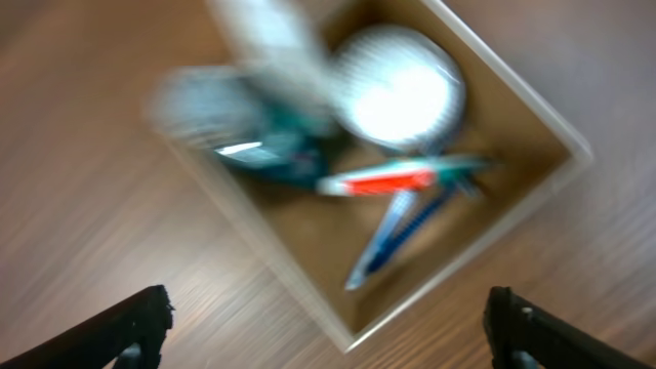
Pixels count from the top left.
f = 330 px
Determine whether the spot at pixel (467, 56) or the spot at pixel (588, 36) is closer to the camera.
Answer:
The spot at pixel (467, 56)
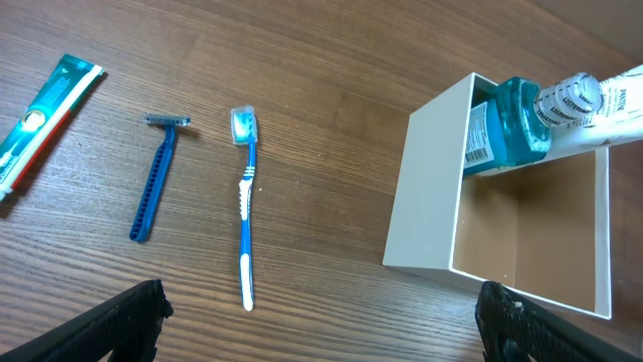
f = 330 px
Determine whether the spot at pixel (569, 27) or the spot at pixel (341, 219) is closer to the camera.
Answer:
The spot at pixel (341, 219)
